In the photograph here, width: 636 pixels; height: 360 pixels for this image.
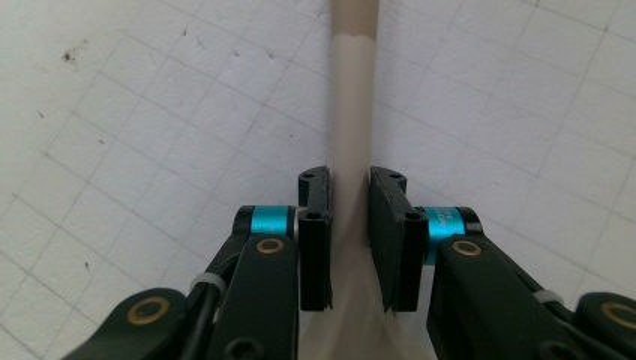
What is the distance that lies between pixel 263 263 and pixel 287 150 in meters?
0.06

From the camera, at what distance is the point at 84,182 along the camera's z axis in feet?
0.41

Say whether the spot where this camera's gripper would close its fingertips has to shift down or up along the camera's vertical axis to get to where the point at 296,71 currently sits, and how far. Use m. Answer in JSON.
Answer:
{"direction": "up", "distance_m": 0.048}

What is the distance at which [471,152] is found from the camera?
11.0 centimetres

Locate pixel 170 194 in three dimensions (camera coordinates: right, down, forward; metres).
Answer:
(-0.054, 0.006, 0.120)

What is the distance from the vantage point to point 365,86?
118 millimetres

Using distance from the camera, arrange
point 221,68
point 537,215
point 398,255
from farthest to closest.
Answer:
point 221,68 > point 537,215 > point 398,255

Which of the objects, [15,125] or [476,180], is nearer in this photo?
[476,180]

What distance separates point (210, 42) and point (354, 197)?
3.50 inches

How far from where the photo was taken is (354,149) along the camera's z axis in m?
0.10

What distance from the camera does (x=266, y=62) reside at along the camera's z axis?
12.6cm

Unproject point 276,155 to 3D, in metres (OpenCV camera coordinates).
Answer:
(-0.015, -0.009, 0.118)

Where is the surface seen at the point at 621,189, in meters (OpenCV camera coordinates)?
(0.097, 0.004, 0.102)

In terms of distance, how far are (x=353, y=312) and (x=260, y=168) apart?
0.06m

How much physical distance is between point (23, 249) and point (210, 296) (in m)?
0.11

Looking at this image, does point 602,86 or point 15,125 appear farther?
point 15,125

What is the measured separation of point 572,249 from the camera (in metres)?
0.10

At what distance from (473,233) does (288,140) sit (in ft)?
0.23

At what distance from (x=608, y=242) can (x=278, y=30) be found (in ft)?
0.44

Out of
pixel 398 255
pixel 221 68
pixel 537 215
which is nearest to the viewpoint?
pixel 398 255

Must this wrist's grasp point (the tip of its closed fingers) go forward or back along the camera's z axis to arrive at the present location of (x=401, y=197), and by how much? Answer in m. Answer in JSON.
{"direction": "back", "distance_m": 0.034}

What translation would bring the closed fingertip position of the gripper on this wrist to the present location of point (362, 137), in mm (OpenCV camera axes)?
(4, -20, -6)

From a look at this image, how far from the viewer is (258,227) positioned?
77mm

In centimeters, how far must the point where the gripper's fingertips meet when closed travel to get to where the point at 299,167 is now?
2.0

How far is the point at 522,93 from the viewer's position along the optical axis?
112 millimetres

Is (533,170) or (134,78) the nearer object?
(533,170)

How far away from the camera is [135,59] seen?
134 millimetres
